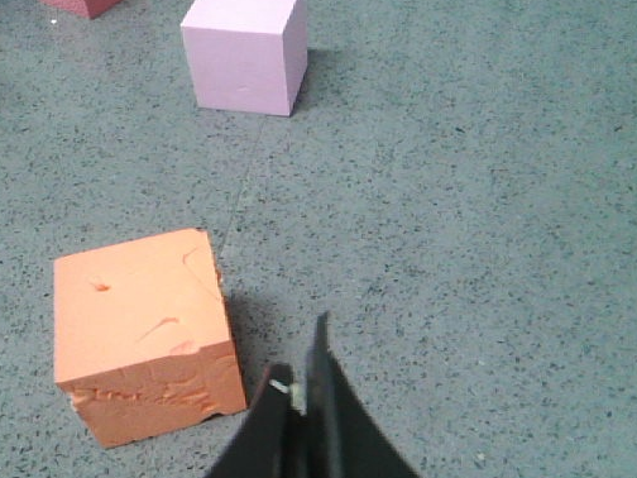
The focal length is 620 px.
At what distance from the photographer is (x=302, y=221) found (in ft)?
1.131

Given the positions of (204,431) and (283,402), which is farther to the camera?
(204,431)

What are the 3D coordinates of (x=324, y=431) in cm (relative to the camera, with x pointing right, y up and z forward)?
(0.1, -2.7, 8.8)

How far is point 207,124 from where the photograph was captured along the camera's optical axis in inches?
15.79

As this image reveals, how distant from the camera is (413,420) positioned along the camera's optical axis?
10.59 inches

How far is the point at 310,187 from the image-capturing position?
36.1 centimetres

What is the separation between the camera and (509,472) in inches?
10.02

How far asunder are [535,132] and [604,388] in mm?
171

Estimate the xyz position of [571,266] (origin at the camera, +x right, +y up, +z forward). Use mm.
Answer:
(128, -14, 321)

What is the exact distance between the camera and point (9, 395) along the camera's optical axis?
279 mm

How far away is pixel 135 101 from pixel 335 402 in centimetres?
36.7

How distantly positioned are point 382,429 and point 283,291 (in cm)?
8.4

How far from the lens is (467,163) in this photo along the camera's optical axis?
37.2cm

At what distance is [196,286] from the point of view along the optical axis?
243 millimetres

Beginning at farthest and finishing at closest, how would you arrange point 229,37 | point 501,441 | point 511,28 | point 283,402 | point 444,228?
1. point 511,28
2. point 229,37
3. point 444,228
4. point 501,441
5. point 283,402

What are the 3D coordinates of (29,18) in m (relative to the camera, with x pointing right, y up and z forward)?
(-0.230, 0.175, 0.491)

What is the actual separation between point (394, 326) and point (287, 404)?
0.208m

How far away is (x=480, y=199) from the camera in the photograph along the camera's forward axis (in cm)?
35.3

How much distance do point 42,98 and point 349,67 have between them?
0.700 feet

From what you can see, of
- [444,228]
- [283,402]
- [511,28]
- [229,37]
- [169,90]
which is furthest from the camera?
[511,28]

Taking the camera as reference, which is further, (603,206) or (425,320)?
(603,206)

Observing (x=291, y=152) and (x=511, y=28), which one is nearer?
(x=291, y=152)

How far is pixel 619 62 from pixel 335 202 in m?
0.232
